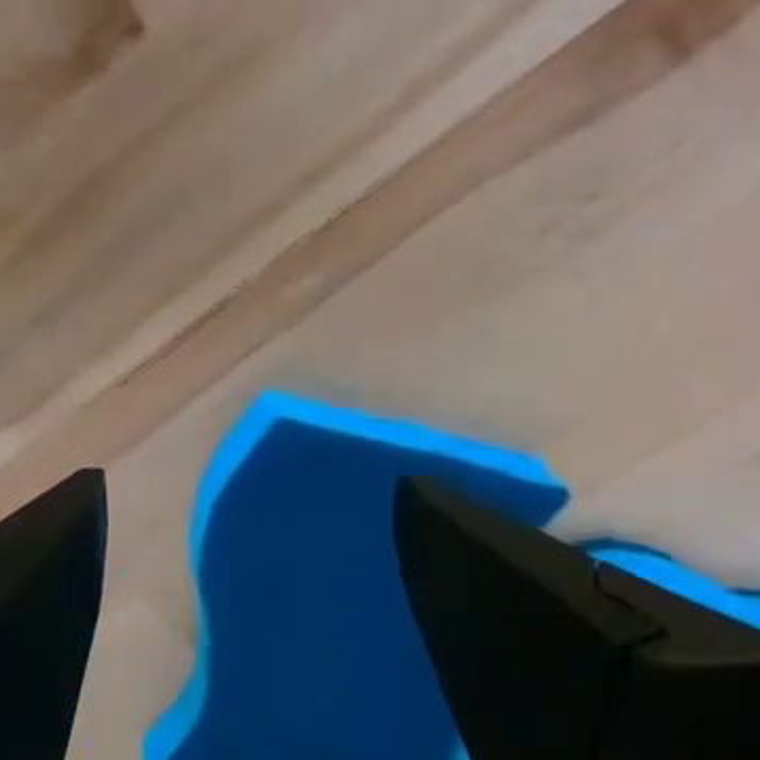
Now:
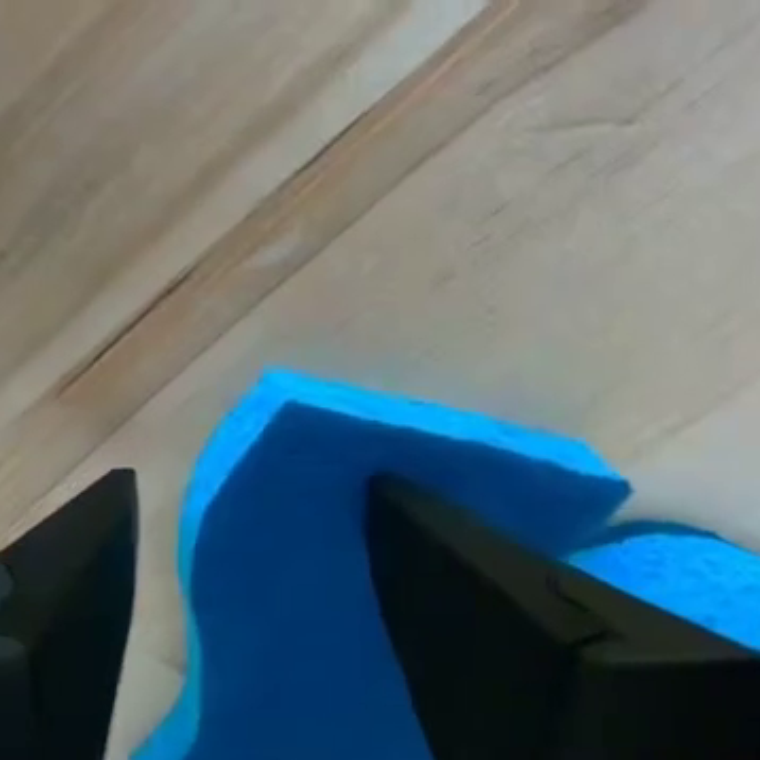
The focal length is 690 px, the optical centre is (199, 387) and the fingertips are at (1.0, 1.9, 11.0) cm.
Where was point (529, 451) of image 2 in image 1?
[483, 462]
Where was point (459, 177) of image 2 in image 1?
[452, 238]
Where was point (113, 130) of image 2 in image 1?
[185, 182]
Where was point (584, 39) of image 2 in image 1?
[565, 132]
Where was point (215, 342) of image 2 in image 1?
[247, 357]
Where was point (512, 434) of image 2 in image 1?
[472, 448]
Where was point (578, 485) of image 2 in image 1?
[524, 492]
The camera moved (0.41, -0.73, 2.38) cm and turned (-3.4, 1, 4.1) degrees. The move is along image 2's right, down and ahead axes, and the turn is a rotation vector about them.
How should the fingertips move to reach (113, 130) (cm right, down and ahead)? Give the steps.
Same point in image 1: (185, 182)
Lens distortion: small
Without the rotation = (185, 182) rotated by (3.4, -1, -4.1) degrees = (156, 138)
Disparity in x = 156 - 113 = 43 px
Pixels from centre = 156 - 199 = -43 px
Depth = (focal length · move right - pixels from centre · move ahead) / disparity = (690 · 0.41 - (-43) · 2.38) / 43 = (282.9 - (-102.34)) / 43 = 385.24 / 43 = 9.0 cm
Right of the camera = (x - centre x) · depth / focal length = (113 - 199) · 9.0 / 690 = -1.1 cm
Down from the camera = (y - centre y) · depth / focal length = (130 - 387) · 9.0 / 690 = -3.4 cm
From the fingertips = (right, down, depth) - fingertips = (-1.1, -3.4, 9.0) - (1.0, 1.9, 11.0) = (-2.1, -5.3, -2.0) cm
Between the fingers? no
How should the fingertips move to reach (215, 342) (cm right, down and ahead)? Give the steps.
Same point in image 1: (247, 357)
Lens distortion: small
Without the rotation = (247, 357) rotated by (3.4, -1, -4.1) degrees = (231, 313)
Disparity in y = 313 - 342 = -29 px
Pixels from centre = 313 - 387 = -74 px
Depth = (focal length · move down - pixels from centre · move ahead) / disparity = (690 · (-0.73) - (-74) · 2.38) / (-29) = (-503.7 - (-176.12)) / (-29) = -327.58 / (-29) = 11.3 cm
Right of the camera = (x - centre x) · depth / focal length = (215 - 199) · 11.3 / 690 = 0.3 cm
Down from the camera = (y - centre y) · depth / focal length = (342 - 387) · 11.3 / 690 = -0.7 cm
From the fingertips = (right, down, depth) - fingertips = (0.3, -0.7, 11.3) - (1.0, 1.9, 11.0) = (-0.7, -2.6, 0.3) cm
Between the fingers? no
